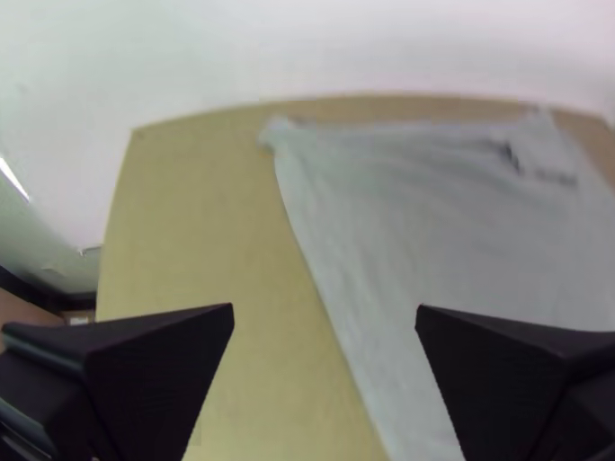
Give the depth of the spot at pixel (390, 159) relative to the camera.
A. 168.4cm
B. 85.9cm
C. 43.8cm
D. 330.1cm
C
What is the depth value of the spot at pixel (498, 359)?
A. 9.4cm
B. 5.7cm
C. 2.1cm
D. 3.4cm
B
How much distance separates the camera from the spot at pixel (590, 288)?
A. 32.4cm
B. 19.1cm
A
The spot at pixel (367, 397) and the spot at pixel (435, 84): which is further from the camera?
A. the spot at pixel (435, 84)
B. the spot at pixel (367, 397)
A
What's the depth to the spot at pixel (465, 429)?
A. 14.6cm
B. 6.6cm
C. 9.8cm
D. 4.4cm
B
Estimate depth: the spot at pixel (237, 102).
A. 182.8cm
B. 26.8cm
C. 50.8cm
D. 96.3cm
C
